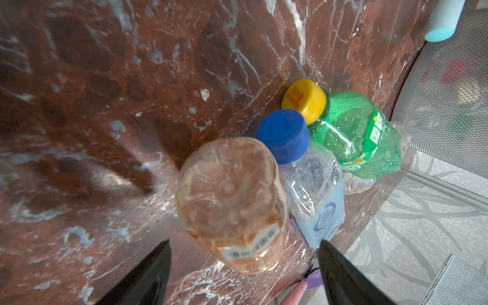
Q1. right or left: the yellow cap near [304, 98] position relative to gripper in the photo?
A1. right

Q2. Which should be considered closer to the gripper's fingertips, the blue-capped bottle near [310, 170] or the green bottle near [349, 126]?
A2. blue-capped bottle

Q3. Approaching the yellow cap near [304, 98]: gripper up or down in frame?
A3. up

